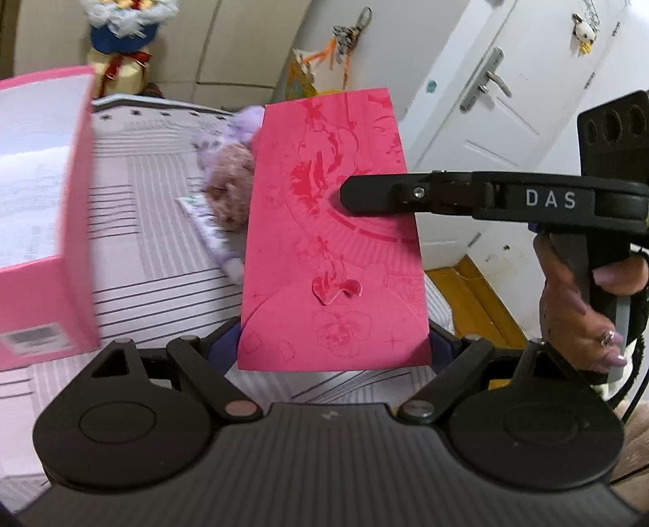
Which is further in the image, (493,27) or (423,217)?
(423,217)

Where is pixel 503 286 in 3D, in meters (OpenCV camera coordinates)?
(0.946, 0.199, 1.430)

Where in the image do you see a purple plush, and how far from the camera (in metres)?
[239,126], 0.333 metres

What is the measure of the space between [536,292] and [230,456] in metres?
1.650

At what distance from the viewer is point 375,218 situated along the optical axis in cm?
13.6

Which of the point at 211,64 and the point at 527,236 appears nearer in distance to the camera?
the point at 211,64

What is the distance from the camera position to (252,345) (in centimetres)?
12.5

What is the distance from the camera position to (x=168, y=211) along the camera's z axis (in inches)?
11.46

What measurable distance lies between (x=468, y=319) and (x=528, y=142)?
91.6 centimetres

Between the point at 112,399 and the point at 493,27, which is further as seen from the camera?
the point at 493,27

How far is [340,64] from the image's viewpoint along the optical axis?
0.783 meters

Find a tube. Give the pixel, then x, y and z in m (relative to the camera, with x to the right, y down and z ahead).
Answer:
[211, 235], at (-0.114, -0.014, 0.282)

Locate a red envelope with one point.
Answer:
(332, 243)

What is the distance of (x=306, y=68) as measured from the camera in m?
0.751

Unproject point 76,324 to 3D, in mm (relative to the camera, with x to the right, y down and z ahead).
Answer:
(-153, 46, 132)

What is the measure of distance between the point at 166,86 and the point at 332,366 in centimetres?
111.4

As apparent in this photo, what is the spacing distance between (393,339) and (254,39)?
1158 mm

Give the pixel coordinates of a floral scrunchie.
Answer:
(229, 191)

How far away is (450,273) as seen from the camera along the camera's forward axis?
161.7 centimetres

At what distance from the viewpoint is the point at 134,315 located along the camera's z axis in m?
0.204

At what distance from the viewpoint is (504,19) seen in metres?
0.513
